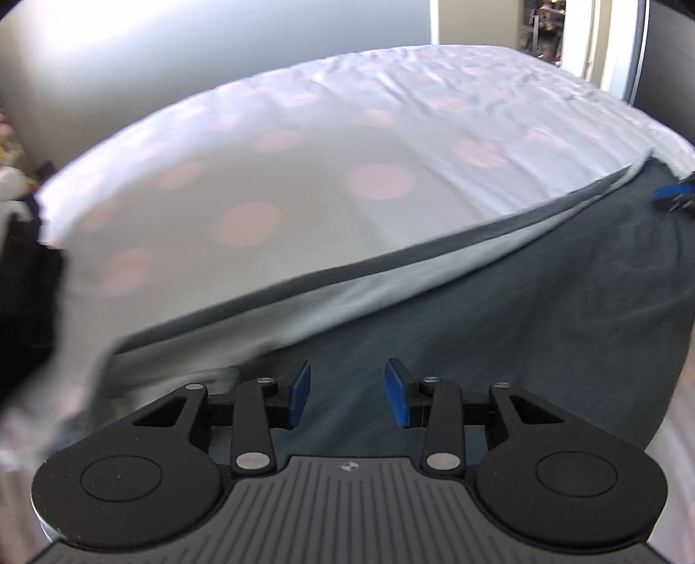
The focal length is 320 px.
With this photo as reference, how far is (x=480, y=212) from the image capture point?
31.7 cm

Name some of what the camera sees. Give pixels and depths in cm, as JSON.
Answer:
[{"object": "dark grey garment", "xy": [500, 313], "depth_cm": 21.8}, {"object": "bed sheet", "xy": [304, 174], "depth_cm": 38.1}]

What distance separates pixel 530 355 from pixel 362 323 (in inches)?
4.82

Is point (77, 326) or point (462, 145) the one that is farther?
point (462, 145)

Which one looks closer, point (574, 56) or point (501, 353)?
point (501, 353)

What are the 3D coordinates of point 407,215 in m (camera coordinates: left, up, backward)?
(-0.060, 0.075, -0.321)

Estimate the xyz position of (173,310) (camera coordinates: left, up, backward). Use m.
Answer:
(0.166, -0.020, -0.274)

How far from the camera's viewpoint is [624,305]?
21.1cm

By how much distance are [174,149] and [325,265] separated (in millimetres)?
436

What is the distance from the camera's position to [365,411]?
183mm

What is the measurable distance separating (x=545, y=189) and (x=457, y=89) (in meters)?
0.35

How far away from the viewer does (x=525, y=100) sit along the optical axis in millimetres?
510

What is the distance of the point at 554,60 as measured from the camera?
234.8 cm

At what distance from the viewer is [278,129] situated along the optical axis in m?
0.48

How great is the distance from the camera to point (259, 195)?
0.36 m

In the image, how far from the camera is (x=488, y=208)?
32.0cm

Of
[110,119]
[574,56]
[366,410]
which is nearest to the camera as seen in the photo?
[366,410]

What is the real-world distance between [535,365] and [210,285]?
28.5 cm
